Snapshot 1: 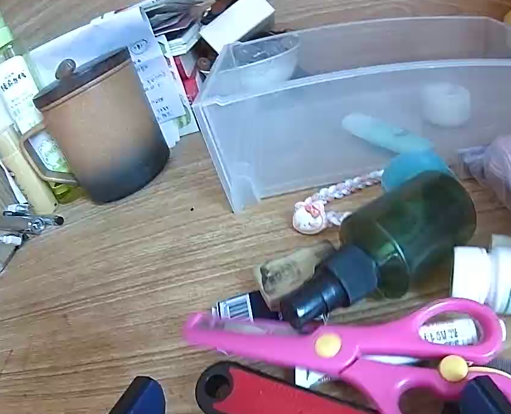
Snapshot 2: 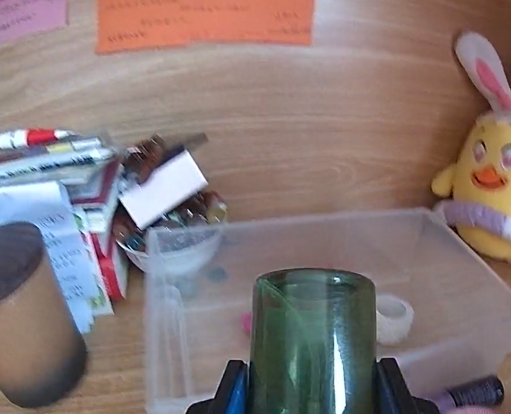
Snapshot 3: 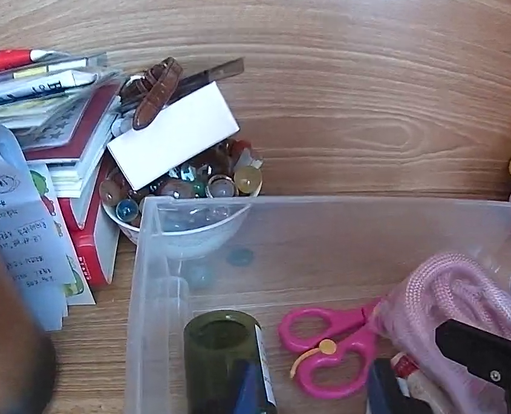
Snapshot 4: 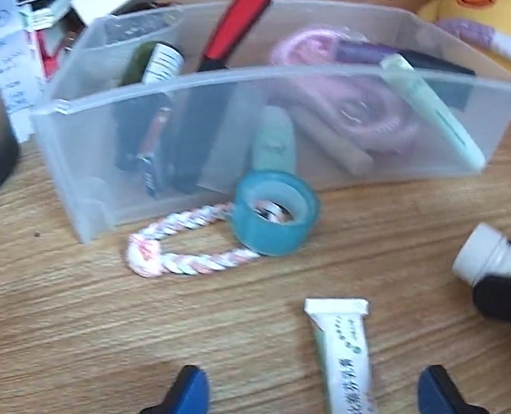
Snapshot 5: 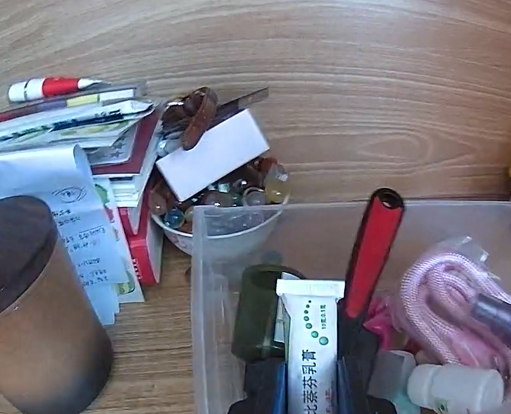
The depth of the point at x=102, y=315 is 254 mm.
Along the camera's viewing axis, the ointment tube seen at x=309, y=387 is 107 mm out.
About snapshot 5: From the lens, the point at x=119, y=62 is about 274 mm away.
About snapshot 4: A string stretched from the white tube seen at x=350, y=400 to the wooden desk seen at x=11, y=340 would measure 150 mm.
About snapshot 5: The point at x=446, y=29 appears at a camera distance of 282 mm.
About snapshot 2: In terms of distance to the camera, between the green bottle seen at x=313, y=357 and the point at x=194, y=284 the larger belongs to the point at x=194, y=284.
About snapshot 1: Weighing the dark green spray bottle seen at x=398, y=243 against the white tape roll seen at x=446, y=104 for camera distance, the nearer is the dark green spray bottle.
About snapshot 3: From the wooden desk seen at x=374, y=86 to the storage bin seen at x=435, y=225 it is 130 mm.
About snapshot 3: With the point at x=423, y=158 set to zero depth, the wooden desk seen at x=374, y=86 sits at -47 mm.
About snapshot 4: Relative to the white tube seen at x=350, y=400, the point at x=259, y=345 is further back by 31 mm.
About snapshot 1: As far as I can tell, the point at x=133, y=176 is 300 mm from the camera.
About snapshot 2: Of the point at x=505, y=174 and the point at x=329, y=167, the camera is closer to the point at x=505, y=174.
